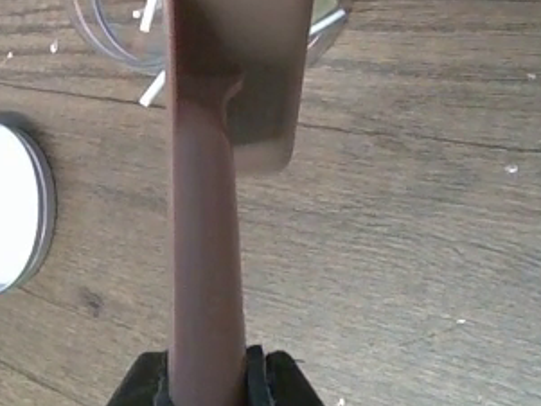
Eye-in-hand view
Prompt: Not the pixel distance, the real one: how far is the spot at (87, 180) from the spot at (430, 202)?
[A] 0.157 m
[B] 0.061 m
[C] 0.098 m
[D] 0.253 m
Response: [A] 0.157 m

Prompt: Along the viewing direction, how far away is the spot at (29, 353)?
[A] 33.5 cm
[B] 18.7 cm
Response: [A] 33.5 cm

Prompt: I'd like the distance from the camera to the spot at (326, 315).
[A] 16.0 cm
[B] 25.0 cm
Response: [B] 25.0 cm

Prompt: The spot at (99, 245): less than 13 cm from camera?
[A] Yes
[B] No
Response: [B] No

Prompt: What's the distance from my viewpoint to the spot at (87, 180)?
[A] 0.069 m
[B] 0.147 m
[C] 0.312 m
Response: [C] 0.312 m

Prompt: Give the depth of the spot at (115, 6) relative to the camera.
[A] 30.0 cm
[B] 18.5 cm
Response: [A] 30.0 cm

